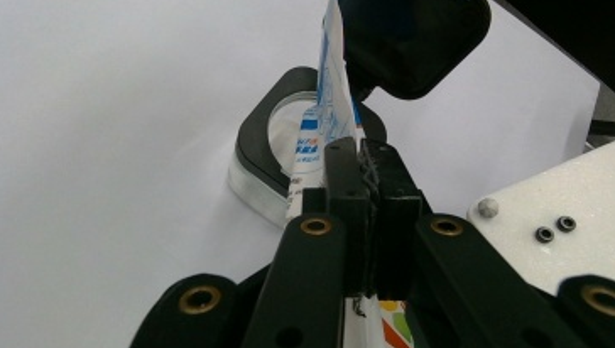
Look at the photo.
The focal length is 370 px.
[request] How far is the spot at pixel (68, 63) from the spot at pixel (19, 139) in mm?
[reply] 63
[request] In this picture, how far from the camera is the spot at pixel (458, 115) in mm?
[reply] 348
[request] How far from the camera would you say the spot at pixel (252, 254) is in mm?
[reply] 254
[request] I need the actual distance from the spot at pixel (507, 76) to the spot at pixel (458, 115), not the on-screen one. In mm, please.
[reply] 94
[request] Is the spot at pixel (58, 326) nearer to the camera than the spot at pixel (504, 115), or the other way round?
[reply] spot at pixel (58, 326)
[request] Length of the straight line joining the spot at pixel (252, 254) and the spot at pixel (504, 115) in mm?
[reply] 289
[request] The spot at pixel (507, 76) or the spot at pixel (68, 63), farther from camera?
[reply] spot at pixel (507, 76)
